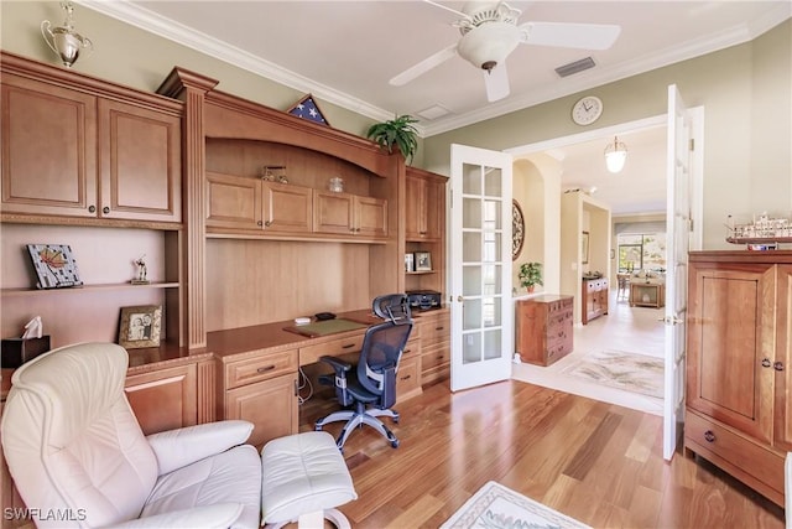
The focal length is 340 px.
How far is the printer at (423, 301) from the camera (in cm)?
373.0
